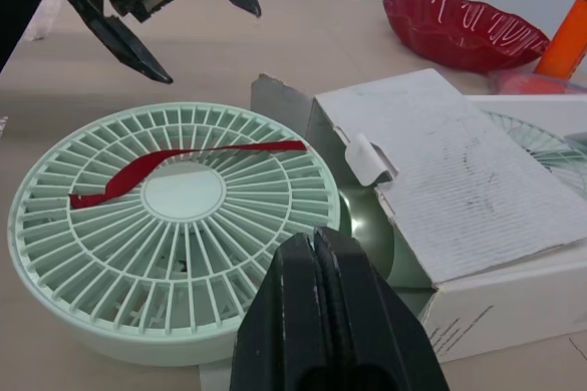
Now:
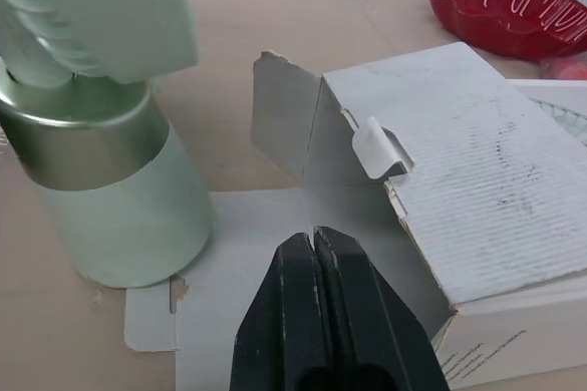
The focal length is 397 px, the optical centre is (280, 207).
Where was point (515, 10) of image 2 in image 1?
[466, 26]
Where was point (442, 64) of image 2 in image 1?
[413, 86]
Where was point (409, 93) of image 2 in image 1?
[389, 112]
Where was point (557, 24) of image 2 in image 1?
[504, 38]
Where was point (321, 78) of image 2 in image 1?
[313, 99]
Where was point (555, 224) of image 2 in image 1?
[510, 218]
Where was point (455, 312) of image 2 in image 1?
[436, 289]
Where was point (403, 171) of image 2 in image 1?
[390, 179]
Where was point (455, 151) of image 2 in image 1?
[430, 162]
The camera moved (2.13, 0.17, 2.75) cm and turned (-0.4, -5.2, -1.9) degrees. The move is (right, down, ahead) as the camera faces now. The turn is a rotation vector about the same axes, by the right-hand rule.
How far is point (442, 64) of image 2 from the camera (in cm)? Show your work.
Same point in image 1: (413, 86)
Lens distortion: small
Without the rotation = (413, 86) rotated by (0.4, 5.2, 1.9) degrees = (459, 84)
Shift in y = 84 − 64 = 20 px
Pixels from centre = 84 − 207 = -123 px
Depth = (focal length × move down − pixels from centre × move ahead) ÷ shift = (397 × 0.17 − (-123) × 2.75) ÷ 20 = (67.49 − (-338.25)) ÷ 20 = 405.74 ÷ 20 = 20.3 cm
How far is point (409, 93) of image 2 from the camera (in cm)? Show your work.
Same point in image 1: (389, 112)
Lens distortion: small
Without the rotation = (389, 112) rotated by (0.4, 5.2, 1.9) degrees = (432, 111)
Shift in x = 432 − 409 = 23 px
Pixels from centre = 432 − 280 = 152 px
Depth = (focal length × move right − pixels from centre × move ahead) ÷ shift = (397 × 2.13 − 152 × 2.75) ÷ 23 = (845.61 − 418) ÷ 23 = 427.61 ÷ 23 = 18.6 cm
